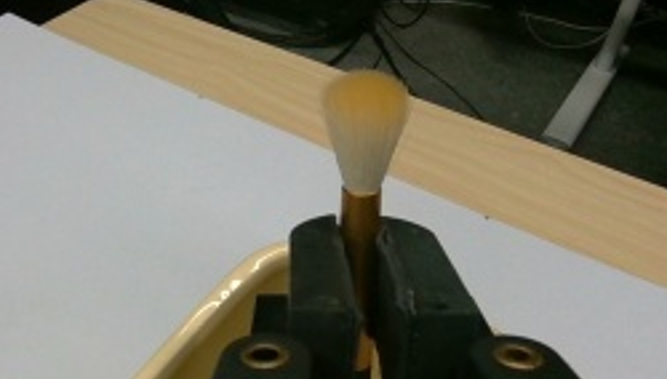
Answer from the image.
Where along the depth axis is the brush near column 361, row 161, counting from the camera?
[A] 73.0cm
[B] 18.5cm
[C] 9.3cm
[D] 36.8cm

C

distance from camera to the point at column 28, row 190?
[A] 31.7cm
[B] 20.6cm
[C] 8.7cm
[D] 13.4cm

A

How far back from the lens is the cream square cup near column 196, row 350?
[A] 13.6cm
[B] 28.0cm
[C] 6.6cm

A

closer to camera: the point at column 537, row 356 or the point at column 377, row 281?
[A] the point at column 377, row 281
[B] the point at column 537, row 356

B

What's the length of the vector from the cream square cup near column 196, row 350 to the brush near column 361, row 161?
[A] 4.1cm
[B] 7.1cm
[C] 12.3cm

B

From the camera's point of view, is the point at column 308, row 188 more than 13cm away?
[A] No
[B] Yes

B

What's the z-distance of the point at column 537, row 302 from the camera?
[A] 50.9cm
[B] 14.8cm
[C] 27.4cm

C

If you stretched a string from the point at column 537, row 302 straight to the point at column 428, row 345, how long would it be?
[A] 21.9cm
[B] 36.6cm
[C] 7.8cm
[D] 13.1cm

A

